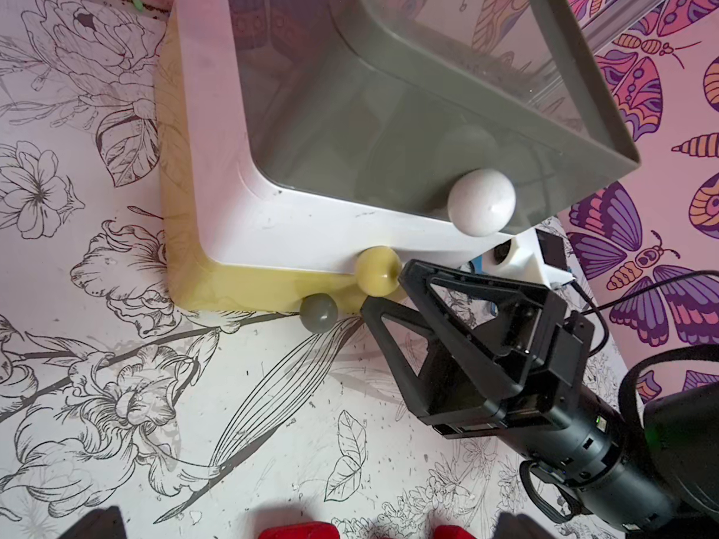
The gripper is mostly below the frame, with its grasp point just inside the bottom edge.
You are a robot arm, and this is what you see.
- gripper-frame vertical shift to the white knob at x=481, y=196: up 0.049 m
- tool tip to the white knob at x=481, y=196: 0.151 m
